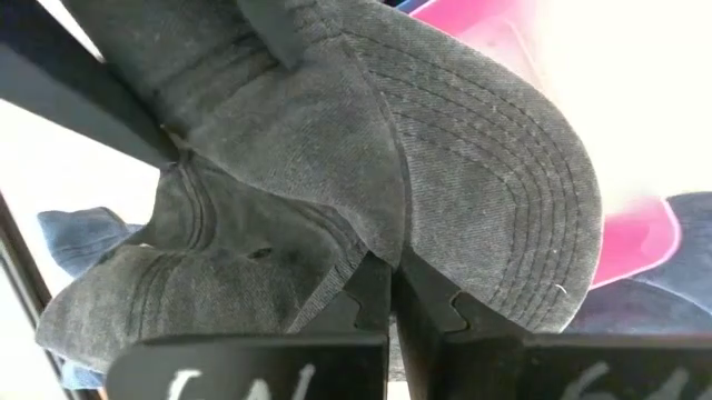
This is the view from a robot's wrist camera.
Find the depth of pixel (604,321). Use meters. Leave out the unit.

0.246

Please tell me the depth of the cap at (362,195) as seen from the camera. Use meters. Leave out the unit.

0.096

What's the depth to pixel (72,56)? Use meters. Leave out the unit.

0.073

